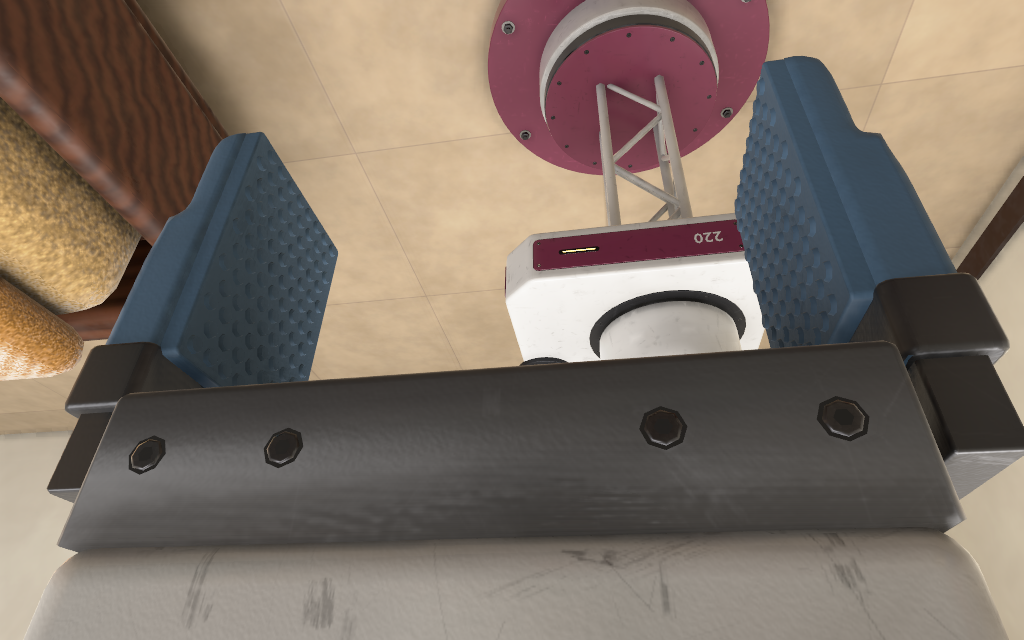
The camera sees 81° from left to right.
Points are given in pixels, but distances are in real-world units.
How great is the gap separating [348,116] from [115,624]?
1.445 metres

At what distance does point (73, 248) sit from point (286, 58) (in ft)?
1.943

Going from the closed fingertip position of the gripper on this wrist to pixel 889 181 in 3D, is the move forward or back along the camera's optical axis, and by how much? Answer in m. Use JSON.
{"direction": "back", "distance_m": 0.043}

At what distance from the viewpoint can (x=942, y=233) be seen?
5.483 feet

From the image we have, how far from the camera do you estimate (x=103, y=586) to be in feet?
0.206

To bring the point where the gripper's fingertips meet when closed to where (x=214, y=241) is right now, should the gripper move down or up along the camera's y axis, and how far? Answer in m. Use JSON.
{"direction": "down", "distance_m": 0.018}

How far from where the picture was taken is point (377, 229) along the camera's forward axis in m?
1.691

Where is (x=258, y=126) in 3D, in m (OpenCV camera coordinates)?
(-0.596, -0.455, 1.400)

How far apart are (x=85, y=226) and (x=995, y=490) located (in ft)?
7.290

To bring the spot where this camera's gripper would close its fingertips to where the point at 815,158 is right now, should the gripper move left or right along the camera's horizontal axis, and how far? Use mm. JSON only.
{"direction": "right", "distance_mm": 45}

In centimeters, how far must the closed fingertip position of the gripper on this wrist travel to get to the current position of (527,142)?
130.0

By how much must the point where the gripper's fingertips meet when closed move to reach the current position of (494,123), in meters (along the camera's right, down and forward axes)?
(-0.041, -0.425, 1.256)

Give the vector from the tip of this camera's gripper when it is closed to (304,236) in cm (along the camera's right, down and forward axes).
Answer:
(-4.7, 1.3, 0.5)

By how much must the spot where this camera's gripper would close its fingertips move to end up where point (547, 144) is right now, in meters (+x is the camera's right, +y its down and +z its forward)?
(0.082, -0.374, 1.247)

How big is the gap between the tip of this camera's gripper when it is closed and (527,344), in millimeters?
743

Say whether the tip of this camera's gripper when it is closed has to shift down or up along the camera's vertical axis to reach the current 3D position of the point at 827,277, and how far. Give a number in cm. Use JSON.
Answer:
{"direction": "down", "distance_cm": 2.6}

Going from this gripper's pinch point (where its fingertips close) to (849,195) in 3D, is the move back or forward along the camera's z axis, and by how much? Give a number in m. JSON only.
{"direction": "back", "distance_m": 0.044}

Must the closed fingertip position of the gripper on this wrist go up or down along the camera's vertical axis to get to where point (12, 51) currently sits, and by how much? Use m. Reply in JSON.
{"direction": "up", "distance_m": 0.311}

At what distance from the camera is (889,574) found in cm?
5.1

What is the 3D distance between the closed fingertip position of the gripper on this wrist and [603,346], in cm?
69.8
